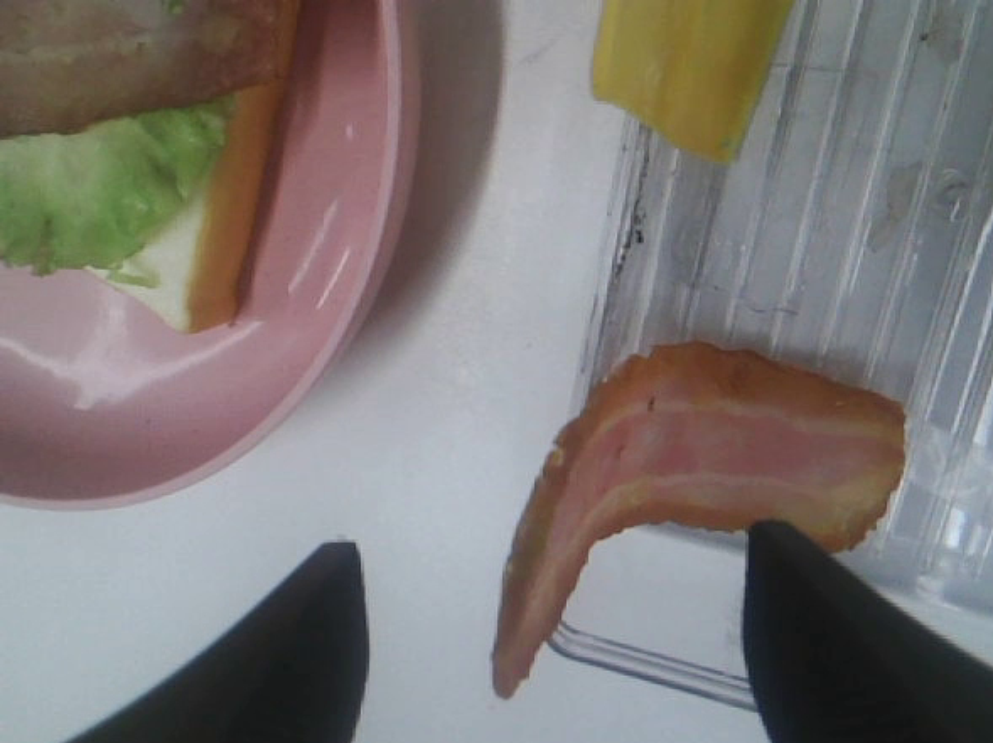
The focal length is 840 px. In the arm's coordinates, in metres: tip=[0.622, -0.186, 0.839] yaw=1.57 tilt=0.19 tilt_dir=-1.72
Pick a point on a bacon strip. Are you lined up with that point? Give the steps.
Bacon strip: pixel (702, 437)
Going straight down, the gripper lands at: (563, 512)
Offset right in the picture ≈ 0.025 m
Offset up in the picture ≈ -0.007 m, after correcting for the viewing angle (in raw pixels, the point is above the landing spot)
Picture right, in the arm's axes = (cos(yaw), sin(yaw)) = (cos(1.57), sin(1.57)) = (0.001, 1.000)
Picture up, in the arm's axes = (-sin(yaw), cos(yaw)) = (-1.000, 0.001)
Move = offset right · picture right + offset up · picture up = 0.025 · (0.001, 1.000) + (-0.007) · (-1.000, 0.001) = (0.007, 0.025) m
Goal = tip + move = (0.622, -0.186) + (0.007, 0.025) = (0.629, -0.161) m
Length of the move = √(0.007² + 0.025²) = 0.026 m
Lined up (within 0.02 m)? 0.026 ≥ 0.02, so no
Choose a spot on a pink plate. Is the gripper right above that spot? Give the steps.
Pink plate: pixel (125, 408)
Going straight down, the gripper lands at: (563, 512)
Offset right in the picture ≈ -0.130 m
Offset up in the picture ≈ -0.017 m, after correcting for the viewing angle (in raw pixels, the point is above the landing spot)
Picture right, in the arm's axes = (cos(yaw), sin(yaw)) = (cos(1.57), sin(1.57)) = (0.001, 1.000)
Picture up, in the arm's axes = (-sin(yaw), cos(yaw)) = (-1.000, 0.001)
Move = offset right · picture right + offset up · picture up = -0.130 · (0.001, 1.000) + (-0.017) · (-1.000, 0.001) = (0.017, -0.130) m
Goal = tip + move = (0.622, -0.186) + (0.017, -0.130) = (0.639, -0.316) m
Length of the move = √(0.017² + (-0.130)²) = 0.131 m
Lined up (within 0.02 m)? 0.131 ≥ 0.02, so no
